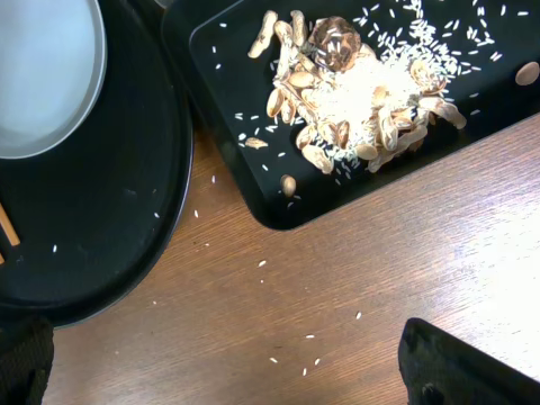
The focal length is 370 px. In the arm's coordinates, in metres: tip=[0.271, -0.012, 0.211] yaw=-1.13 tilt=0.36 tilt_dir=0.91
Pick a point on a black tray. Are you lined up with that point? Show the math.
Black tray: at (231, 89)
Going straight down, the gripper lands at: (265, 221)
Error right in the picture ≈ -0.032 m
Error up in the picture ≈ 0.103 m
Picture right, in the arm's axes = (cos(yaw), sin(yaw)) = (cos(-1.13), sin(-1.13)) = (0.427, -0.904)
Picture up, in the arm's axes = (-sin(yaw), cos(yaw)) = (0.904, 0.427)
Move = error right * picture right + error up * picture up = -0.032 * (0.427, -0.904) + 0.103 * (0.904, 0.427) = (0.079, 0.073) m
Goal = tip + move = (0.271, -0.012) + (0.079, 0.073) = (0.350, 0.061) m
Length of the move = sqrt(0.079^2 + 0.073^2) = 0.108 m
Lined up (within 0.02 m)? 0.108 >= 0.02, so no
